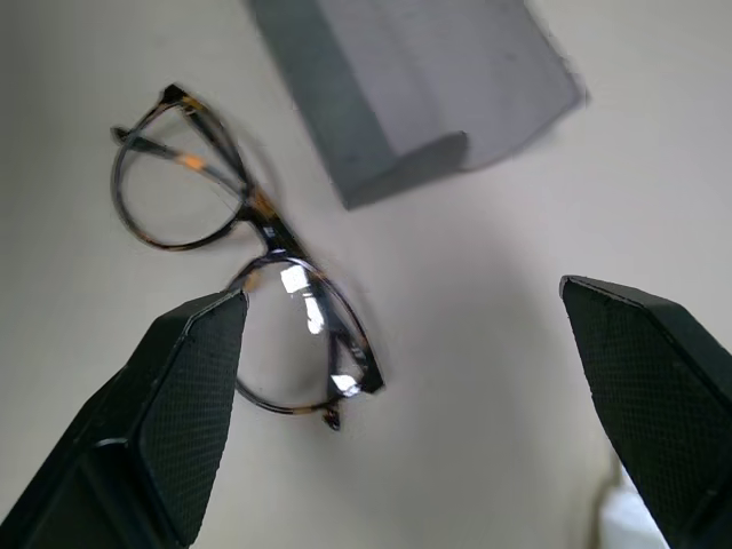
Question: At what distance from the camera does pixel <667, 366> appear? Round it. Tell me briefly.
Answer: Pixel <667, 366> sits about 7 centimetres away.

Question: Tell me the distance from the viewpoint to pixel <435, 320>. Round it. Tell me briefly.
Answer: Somewhere near 18 centimetres.

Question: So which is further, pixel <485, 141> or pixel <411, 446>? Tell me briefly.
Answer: Pixel <485, 141>, I'd say.

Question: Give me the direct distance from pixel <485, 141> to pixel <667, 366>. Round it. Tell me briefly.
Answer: I get 17 centimetres.

